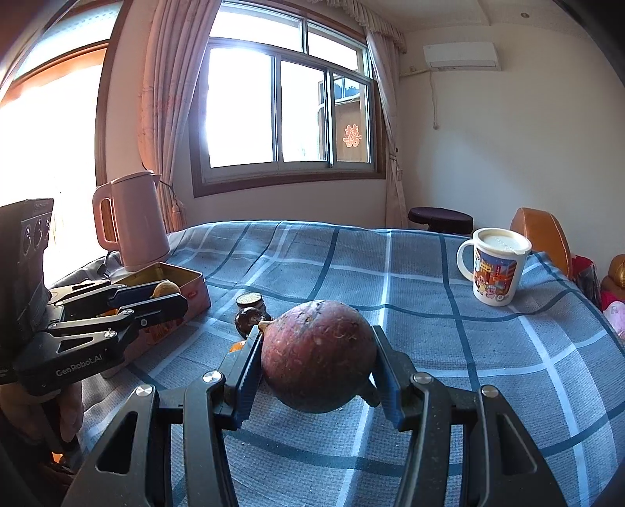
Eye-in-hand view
Looking through the camera, pixel (213, 238) is about 0.52 meters away.
In terms of distance to the camera, between pixel (302, 130) and pixel (434, 348) the larger belongs to pixel (302, 130).
Of the purple fruit at (318, 355) and pixel (379, 156), the camera is closer to the purple fruit at (318, 355).
A string stretched from pixel (302, 130) to the purple fruit at (318, 355) would measure 1.88 meters.
Measured point to point, pixel (213, 238) and pixel (247, 104) are 1.26 meters apart.
Pixel (379, 156) lies at a distance from pixel (421, 103) of about 0.82 meters.
The z-distance from the camera to pixel (380, 132) is 2.05 meters.
